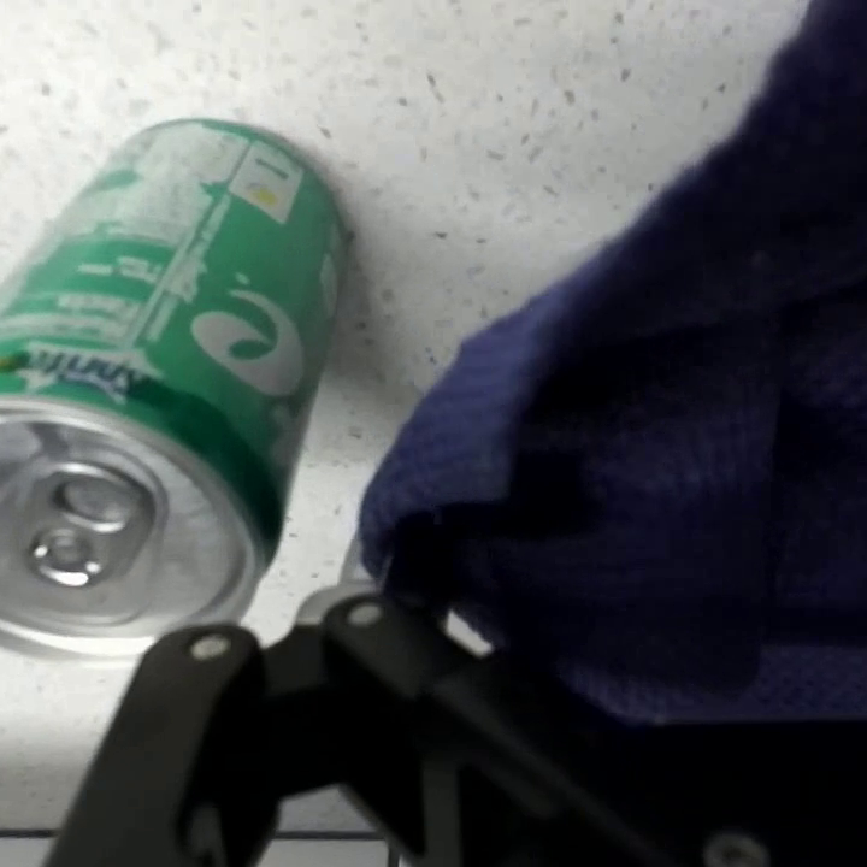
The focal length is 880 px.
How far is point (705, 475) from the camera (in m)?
0.147
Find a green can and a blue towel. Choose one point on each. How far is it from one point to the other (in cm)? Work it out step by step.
Green can: at (127, 351), depth ≈ 12.1 cm
Blue towel: at (860, 387), depth ≈ 15.4 cm
Difference in the image plane ≈ 11.3 cm
Depth difference = 15.4 − 12.1 = 3.3 cm
Straight-line distance = √(difference in the image plane² + depth difference²) = √(11.3² + 3.3²) = 11.8 cm
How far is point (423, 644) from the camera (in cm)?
10.8
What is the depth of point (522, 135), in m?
0.195
